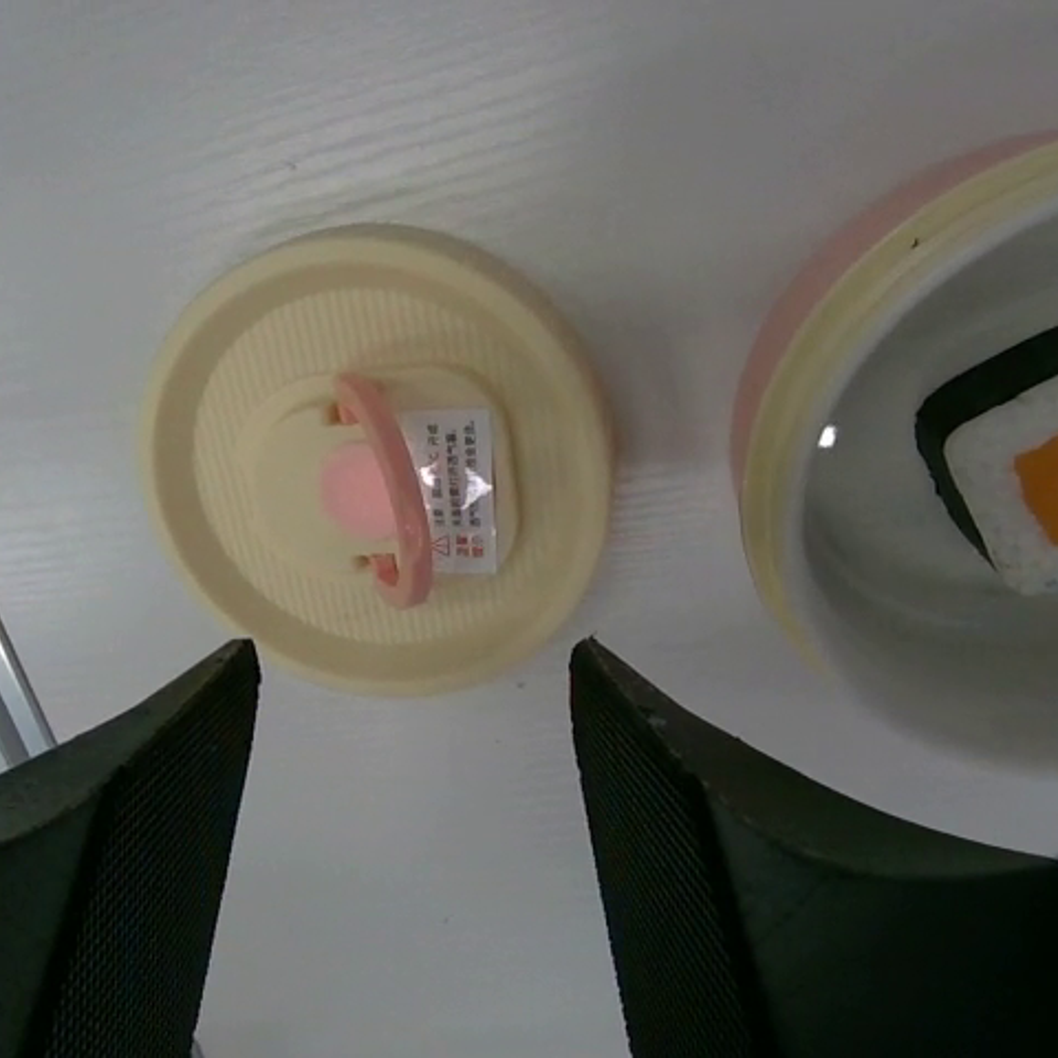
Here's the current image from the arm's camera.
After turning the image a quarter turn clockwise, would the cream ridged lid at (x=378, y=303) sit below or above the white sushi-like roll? above
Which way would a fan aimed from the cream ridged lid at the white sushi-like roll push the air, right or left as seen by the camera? right
